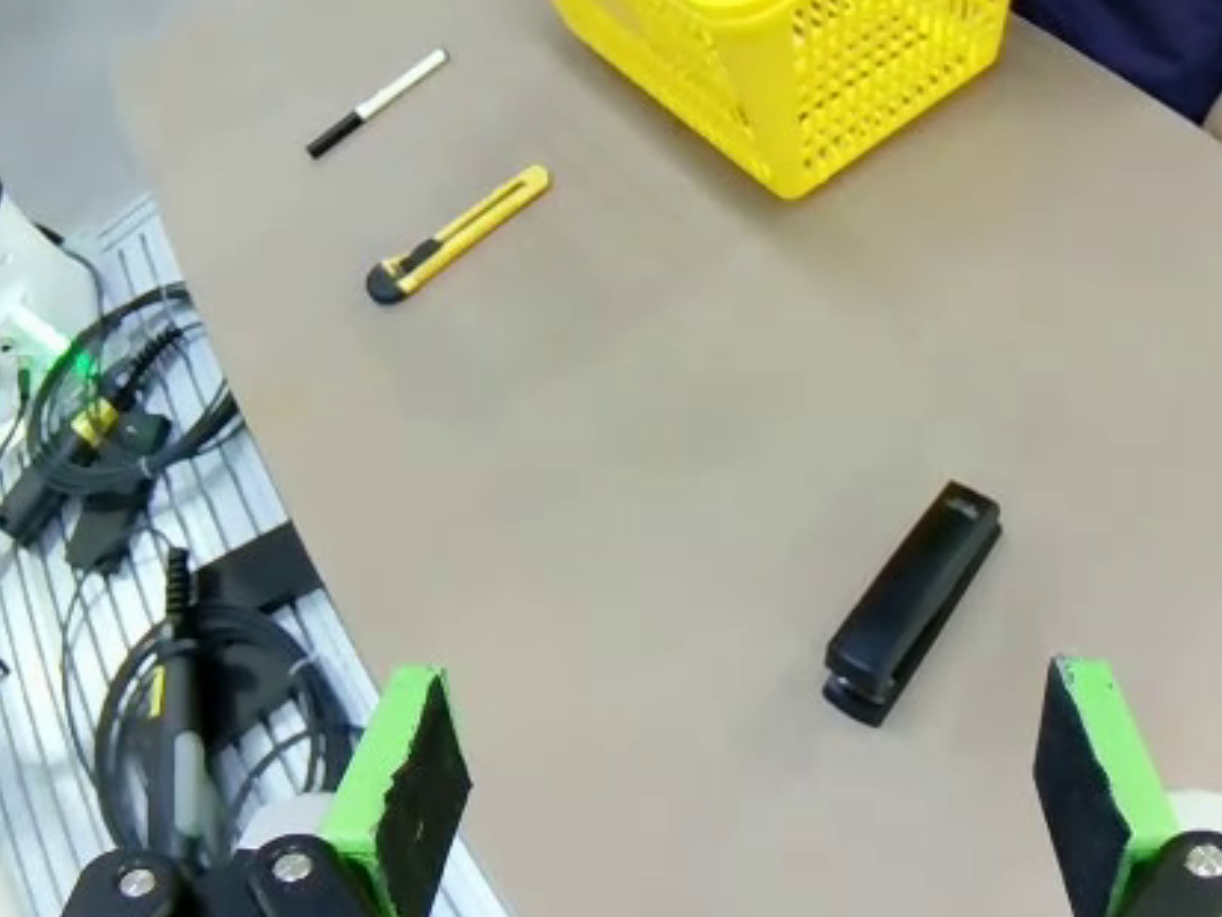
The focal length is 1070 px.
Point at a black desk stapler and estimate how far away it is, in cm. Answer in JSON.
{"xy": [874, 652], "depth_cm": 45.6}
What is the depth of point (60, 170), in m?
2.441
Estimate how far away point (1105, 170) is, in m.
0.637
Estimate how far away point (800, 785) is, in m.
0.471
